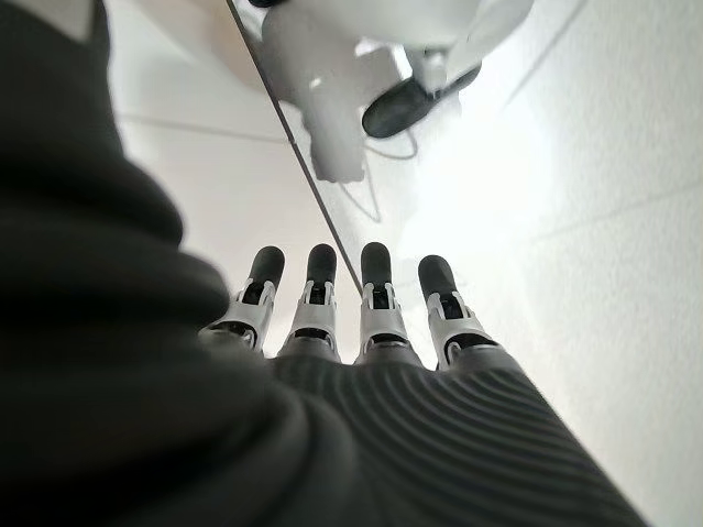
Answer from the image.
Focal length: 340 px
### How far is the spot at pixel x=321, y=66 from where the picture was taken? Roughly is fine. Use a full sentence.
From where the picture was taken, the spot at pixel x=321, y=66 is about 535 mm away.

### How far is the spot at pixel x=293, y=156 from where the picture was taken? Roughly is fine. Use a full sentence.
From where the picture was taken, the spot at pixel x=293, y=156 is about 513 mm away.

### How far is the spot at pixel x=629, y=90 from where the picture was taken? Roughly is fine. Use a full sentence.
From where the picture was taken, the spot at pixel x=629, y=90 is about 517 mm away.

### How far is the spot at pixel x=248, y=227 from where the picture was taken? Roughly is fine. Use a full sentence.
From where the picture was taken, the spot at pixel x=248, y=227 is about 330 mm away.

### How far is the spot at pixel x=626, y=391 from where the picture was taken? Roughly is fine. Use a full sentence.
From where the picture was taken, the spot at pixel x=626, y=391 is about 637 mm away.

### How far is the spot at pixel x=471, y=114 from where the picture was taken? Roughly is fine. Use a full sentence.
From where the picture was taken, the spot at pixel x=471, y=114 is about 543 mm away.

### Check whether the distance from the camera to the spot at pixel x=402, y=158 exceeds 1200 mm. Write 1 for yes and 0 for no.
0

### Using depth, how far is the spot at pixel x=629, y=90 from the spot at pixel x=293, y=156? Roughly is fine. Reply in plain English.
Straight-line distance, the spot at pixel x=629, y=90 to the spot at pixel x=293, y=156: 483 mm.

